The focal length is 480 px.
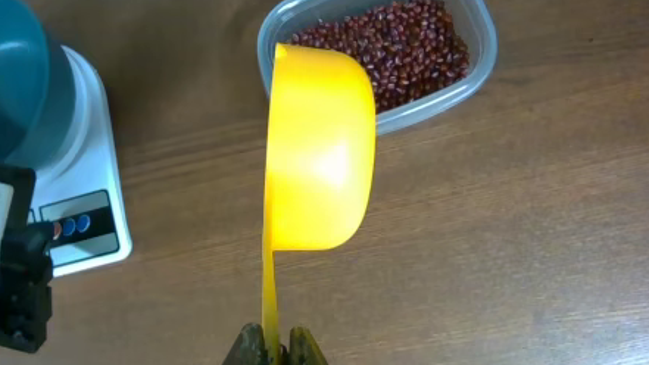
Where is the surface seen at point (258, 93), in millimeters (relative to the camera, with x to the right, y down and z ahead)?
(-60, -80, 422)

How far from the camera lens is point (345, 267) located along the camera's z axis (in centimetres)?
38.8

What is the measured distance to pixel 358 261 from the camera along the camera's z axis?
38.8 cm

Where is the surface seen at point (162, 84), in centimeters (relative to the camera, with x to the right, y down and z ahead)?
(-15.2, -9.2, 43.4)

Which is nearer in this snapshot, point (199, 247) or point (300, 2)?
point (300, 2)

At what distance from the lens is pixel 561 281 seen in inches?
14.57

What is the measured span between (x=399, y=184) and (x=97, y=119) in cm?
26.9

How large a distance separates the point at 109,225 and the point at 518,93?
0.357 meters

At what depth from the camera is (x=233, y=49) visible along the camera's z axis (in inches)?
17.04

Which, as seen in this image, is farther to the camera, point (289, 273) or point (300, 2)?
point (289, 273)

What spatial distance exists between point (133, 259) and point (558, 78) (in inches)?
15.17

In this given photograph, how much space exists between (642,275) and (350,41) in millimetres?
274

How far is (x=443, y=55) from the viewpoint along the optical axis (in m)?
0.367

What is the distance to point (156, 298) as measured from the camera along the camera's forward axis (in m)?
0.400

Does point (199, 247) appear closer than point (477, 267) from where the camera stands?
No

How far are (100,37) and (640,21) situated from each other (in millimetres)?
474

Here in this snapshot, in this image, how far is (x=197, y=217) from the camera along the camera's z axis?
1.340 ft

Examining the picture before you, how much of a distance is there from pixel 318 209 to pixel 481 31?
269mm

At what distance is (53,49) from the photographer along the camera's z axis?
34.9 cm

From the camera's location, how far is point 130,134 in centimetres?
42.9

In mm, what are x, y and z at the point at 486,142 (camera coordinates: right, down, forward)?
(128, -33, 393)
